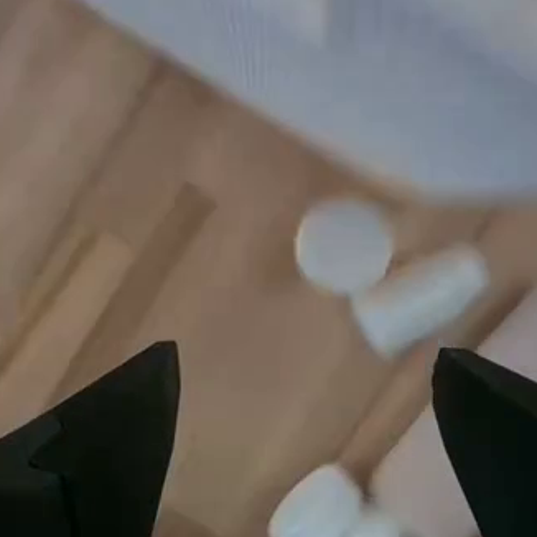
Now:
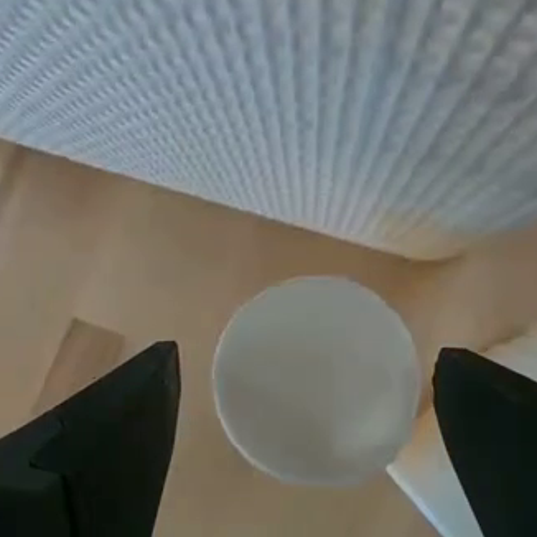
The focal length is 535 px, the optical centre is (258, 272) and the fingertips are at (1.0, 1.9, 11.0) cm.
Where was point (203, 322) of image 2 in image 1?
[272, 205]
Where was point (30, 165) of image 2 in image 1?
[166, 81]
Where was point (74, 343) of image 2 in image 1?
[184, 200]
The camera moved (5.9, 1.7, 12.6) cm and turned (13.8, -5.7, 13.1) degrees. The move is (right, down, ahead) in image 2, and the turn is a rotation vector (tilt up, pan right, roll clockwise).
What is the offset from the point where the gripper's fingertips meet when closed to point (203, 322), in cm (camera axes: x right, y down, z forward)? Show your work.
In image 1: (272, 205)
Lens distortion: small
Without the rotation = (272, 205) rotated by (-13.8, 5.7, -13.1) degrees = (324, 326)
Shift in x = 324 - 203 = 121 px
Pixels from centre = 324 - 258 = 66 px
Depth = (focal length · move right - pixels from centre · move ahead) / shift = (535 · 5.9 - 66 · 12.6) / 121 = (3156.5 - 831.6) / 121 = 2324.9 / 121 = 19.2 cm
Right of the camera = (x - centre x) · depth / focal length = (203 - 258) · 19.2 / 535 = -2.0 cm
Down from the camera = (y - centre y) · depth / focal length = (322 - 272) · 19.2 / 535 = 1.8 cm
From the fingertips = (right, down, depth) - fingertips = (-2.0, 1.8, 19.2) - (1.0, 1.9, 11.0) = (-3.0, -0.1, 8.2) cm
Between the fingers? no
